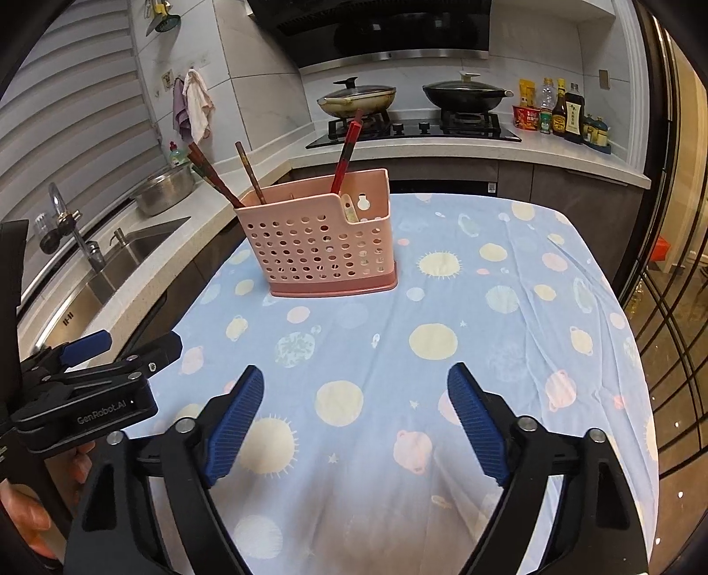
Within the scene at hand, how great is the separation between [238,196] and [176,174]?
0.359 metres

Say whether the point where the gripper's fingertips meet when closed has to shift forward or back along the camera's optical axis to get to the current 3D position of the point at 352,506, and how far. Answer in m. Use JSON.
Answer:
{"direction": "forward", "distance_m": 0.053}

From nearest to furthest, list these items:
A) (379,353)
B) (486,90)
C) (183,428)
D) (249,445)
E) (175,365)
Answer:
(183,428) < (249,445) < (379,353) < (175,365) < (486,90)

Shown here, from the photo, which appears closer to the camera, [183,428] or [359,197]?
[183,428]

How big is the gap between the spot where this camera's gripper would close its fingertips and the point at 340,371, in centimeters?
16.2

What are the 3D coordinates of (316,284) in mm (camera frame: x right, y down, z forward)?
(-53, -18, 365)

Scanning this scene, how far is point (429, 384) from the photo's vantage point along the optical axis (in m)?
0.256

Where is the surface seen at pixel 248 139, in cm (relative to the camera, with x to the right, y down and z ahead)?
(-38.0, -55.7, 79.9)

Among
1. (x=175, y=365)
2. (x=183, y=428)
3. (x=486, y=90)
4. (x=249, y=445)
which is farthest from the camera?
(x=486, y=90)

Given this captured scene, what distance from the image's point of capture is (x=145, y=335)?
0.389m

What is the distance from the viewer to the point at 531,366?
0.241 metres

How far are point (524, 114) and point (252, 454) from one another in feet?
4.435

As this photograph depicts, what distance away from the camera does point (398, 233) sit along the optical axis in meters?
0.456

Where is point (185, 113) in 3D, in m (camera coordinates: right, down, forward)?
(-0.622, -0.674, 0.685)

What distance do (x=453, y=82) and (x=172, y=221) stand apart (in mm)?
1061

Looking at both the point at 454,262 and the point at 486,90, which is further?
the point at 486,90

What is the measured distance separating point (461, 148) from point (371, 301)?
61.2 cm

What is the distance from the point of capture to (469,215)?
46.3 cm

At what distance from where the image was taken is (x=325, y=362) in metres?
0.295

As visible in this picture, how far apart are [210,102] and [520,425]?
111.6 centimetres

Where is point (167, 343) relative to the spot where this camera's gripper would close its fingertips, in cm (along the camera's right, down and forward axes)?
(-11.9, -0.8, 1.2)

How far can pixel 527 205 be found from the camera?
444 mm

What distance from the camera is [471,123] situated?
81.6 cm

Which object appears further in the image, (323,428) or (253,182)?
(253,182)

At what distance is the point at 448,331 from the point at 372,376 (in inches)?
3.96

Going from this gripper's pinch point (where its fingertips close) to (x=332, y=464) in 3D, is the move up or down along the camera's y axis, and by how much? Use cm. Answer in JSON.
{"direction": "down", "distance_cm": 11.3}

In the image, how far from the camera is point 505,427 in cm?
6.9
